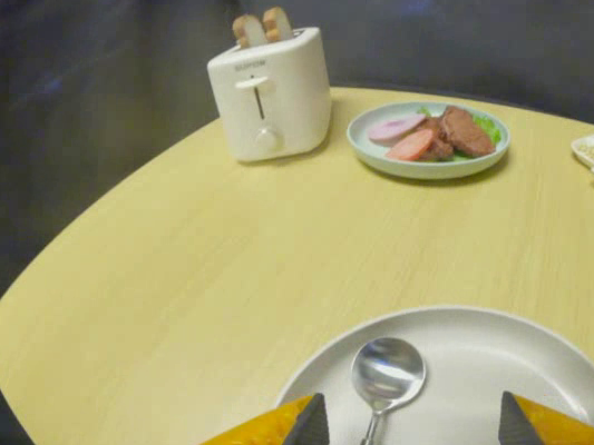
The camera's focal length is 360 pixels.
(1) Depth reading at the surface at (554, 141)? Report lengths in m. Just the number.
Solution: 0.422
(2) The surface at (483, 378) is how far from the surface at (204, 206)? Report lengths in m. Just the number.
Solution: 0.389
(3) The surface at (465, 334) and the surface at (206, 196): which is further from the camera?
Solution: surface at (206, 196)
